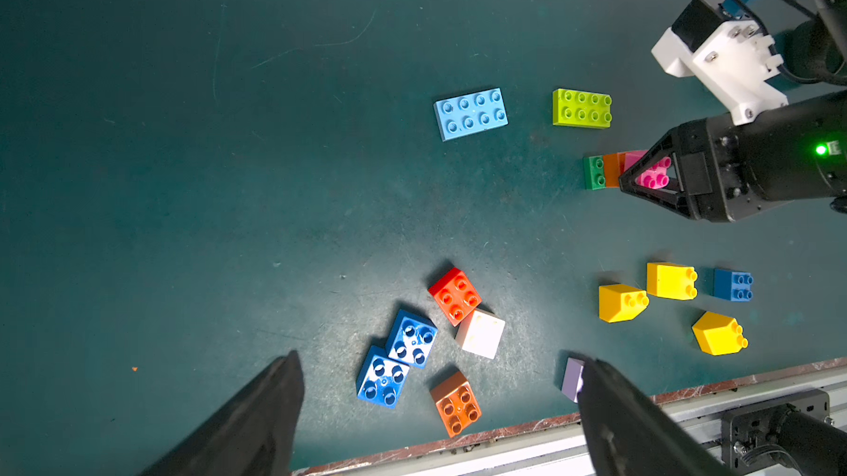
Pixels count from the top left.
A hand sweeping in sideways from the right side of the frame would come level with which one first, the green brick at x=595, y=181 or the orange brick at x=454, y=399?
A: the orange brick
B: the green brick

B

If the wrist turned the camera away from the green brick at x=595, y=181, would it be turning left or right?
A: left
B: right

A

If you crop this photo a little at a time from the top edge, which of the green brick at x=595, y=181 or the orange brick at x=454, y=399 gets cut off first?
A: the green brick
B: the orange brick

A

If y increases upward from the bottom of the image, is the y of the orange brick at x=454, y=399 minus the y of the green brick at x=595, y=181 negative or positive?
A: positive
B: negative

B

